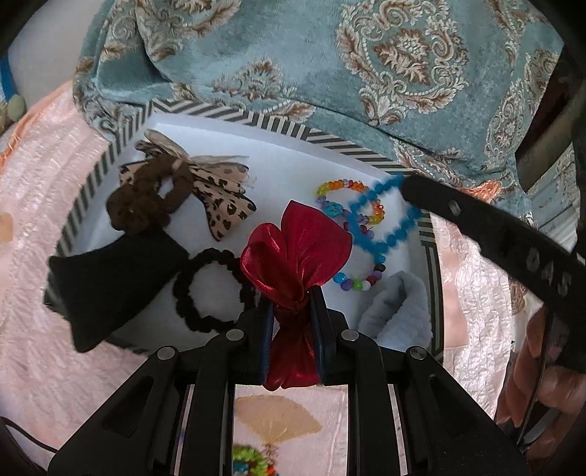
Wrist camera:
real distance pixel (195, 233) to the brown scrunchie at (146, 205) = 4.8 cm.
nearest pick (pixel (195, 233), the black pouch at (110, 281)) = The black pouch at (110, 281).
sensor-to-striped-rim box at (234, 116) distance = 20.5 cm.
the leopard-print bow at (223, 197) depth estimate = 16.7 cm.
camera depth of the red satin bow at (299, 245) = 12.2 cm.
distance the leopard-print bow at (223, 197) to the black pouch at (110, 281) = 10.3 cm.
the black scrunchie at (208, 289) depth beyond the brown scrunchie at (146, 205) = 2.1 cm.
